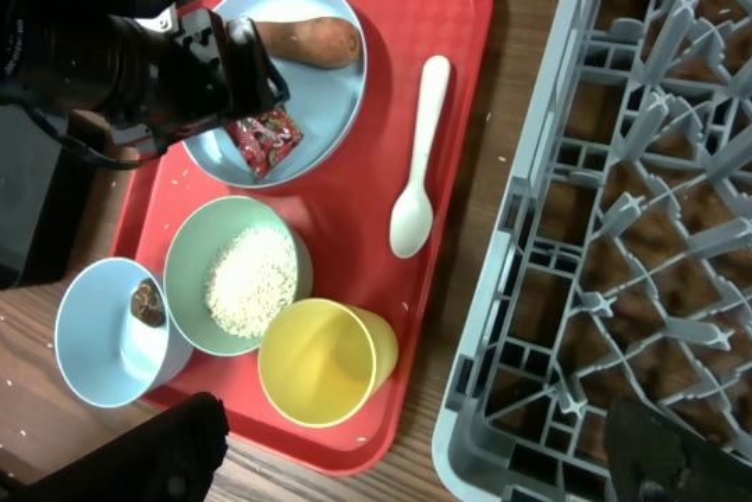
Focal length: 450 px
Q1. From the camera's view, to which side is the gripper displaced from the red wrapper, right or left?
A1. Right.

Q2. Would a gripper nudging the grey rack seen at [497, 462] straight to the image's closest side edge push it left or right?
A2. Right.

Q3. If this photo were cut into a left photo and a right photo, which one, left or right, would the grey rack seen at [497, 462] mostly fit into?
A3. Right.

